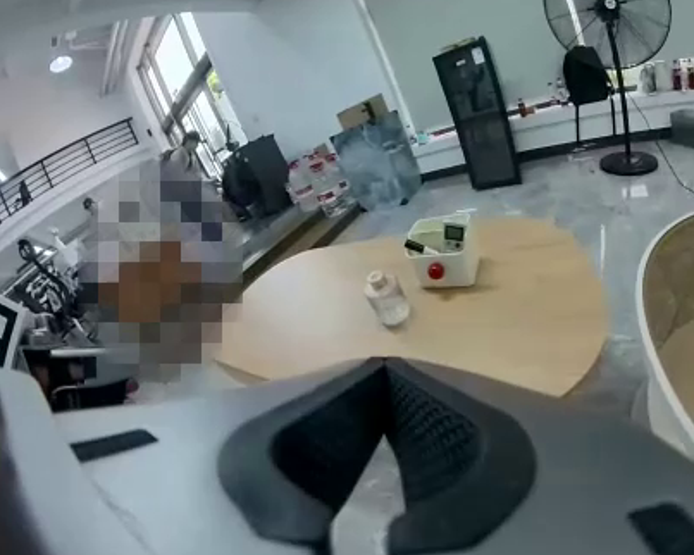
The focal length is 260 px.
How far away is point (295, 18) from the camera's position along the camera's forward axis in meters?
1.992

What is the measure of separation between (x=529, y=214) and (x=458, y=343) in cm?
132.3

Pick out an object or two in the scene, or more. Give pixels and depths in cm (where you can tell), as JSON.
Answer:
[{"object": "standing fan", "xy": [605, 7]}, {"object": "tall black cabinet", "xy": [476, 114], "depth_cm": 143.3}]

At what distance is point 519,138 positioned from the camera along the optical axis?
176.3cm

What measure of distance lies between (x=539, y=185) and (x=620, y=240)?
85.9cm

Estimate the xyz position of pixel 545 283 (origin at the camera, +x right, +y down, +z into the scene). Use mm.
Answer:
(339, 23, 378)

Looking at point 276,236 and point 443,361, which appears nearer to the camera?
point 443,361

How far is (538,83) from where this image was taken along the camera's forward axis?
1.484 metres

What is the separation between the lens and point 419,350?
0.422 metres

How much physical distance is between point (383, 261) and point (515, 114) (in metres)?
2.278

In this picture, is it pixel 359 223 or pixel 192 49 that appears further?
pixel 192 49

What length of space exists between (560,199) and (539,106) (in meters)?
1.167

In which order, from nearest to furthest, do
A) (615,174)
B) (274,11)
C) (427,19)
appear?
(615,174) < (427,19) < (274,11)

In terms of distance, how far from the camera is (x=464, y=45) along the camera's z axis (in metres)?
1.163

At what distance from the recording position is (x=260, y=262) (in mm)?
2194

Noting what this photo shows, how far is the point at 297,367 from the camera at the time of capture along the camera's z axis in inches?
20.82

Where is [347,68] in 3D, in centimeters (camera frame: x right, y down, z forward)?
(-6.4, -212.5, 215.0)

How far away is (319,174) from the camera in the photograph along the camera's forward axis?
2396mm
